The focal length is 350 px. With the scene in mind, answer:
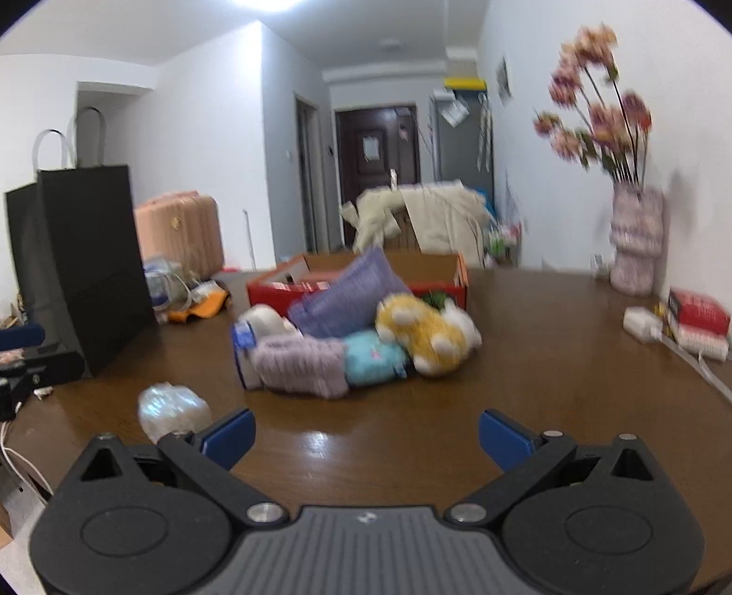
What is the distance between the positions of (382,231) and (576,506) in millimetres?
1321

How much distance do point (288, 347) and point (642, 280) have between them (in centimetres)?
71.9

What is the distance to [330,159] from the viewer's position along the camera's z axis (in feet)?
14.916

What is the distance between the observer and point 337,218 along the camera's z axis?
4889 mm

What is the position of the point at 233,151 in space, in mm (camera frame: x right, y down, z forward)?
(-1188, -1343, 2786)

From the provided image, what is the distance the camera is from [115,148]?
2951mm

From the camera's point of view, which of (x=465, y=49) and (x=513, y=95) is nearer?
(x=513, y=95)

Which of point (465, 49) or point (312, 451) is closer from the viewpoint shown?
point (312, 451)

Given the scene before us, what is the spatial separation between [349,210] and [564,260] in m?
0.912

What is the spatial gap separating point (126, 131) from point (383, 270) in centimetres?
412.7

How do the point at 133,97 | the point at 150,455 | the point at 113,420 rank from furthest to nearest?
the point at 133,97
the point at 113,420
the point at 150,455

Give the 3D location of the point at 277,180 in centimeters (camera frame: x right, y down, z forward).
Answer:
(-83.0, -112.0, 307.3)

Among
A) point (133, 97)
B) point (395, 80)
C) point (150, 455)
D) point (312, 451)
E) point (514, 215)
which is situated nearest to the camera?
point (150, 455)

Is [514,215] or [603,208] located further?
[514,215]

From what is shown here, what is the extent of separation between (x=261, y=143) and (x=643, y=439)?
3143mm

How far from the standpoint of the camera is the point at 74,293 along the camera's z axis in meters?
0.375

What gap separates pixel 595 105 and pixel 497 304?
462 millimetres

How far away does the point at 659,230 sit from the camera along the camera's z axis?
0.520 metres

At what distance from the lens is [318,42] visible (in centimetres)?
305.7

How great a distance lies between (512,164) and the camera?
83.80 inches

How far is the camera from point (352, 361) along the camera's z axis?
0.350 m

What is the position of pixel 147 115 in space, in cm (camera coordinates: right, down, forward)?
(-231.5, -201.3, 277.7)

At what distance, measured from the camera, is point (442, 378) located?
364mm
